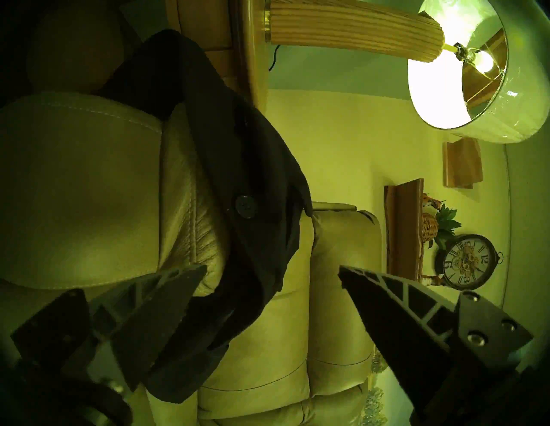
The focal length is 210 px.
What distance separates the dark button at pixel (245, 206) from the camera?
About 17.6 centimeters
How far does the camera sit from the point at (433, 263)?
About 117.3 centimeters
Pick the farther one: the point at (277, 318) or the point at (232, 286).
The point at (277, 318)
